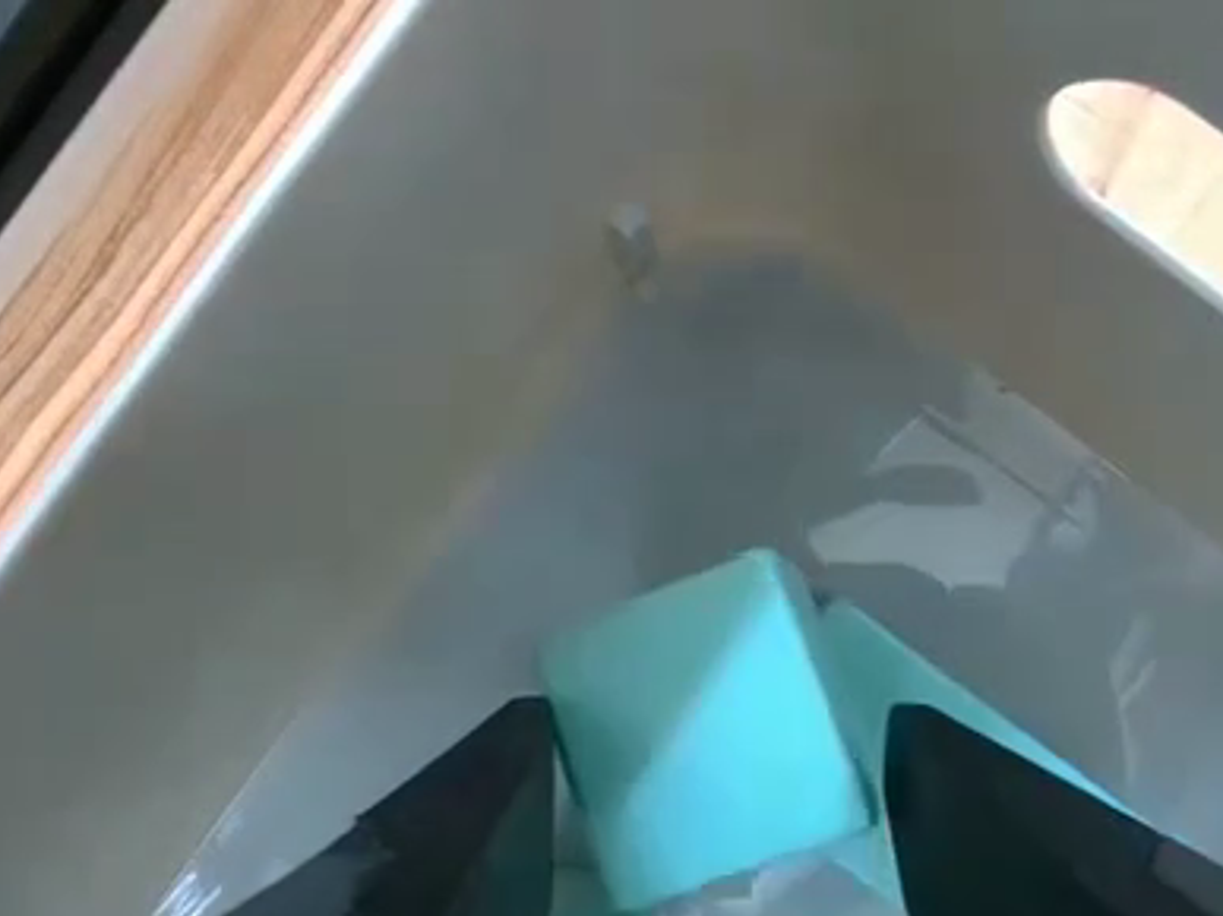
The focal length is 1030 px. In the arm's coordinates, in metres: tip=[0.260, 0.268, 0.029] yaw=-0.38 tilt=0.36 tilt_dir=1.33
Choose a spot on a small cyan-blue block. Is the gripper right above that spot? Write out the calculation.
Small cyan-blue block: at (703, 747)
Where the gripper would land: (752, 755)
Gap right in the picture ≈ -0.006 m
Gap up in the picture ≈ 0.001 m
Picture right, in the arm's axes = (cos(yaw), sin(yaw)) = (cos(-0.38), sin(-0.38)) = (0.929, -0.371)
Picture up, in the arm's axes = (-sin(yaw), cos(yaw)) = (0.371, 0.929)
Move = gap right × picture right + gap up × picture up = -0.006 × (0.929, -0.371) + 0.001 × (0.371, 0.929) = (-0.005, 0.003) m
Goal = tip + move = (0.260, 0.268) + (-0.005, 0.003) = (0.255, 0.271) m
Distance to move = √((-0.005)² + 0.003²) = 0.006 m
Lined up (within 0.02 m)? 0.006 < 0.02, so yes
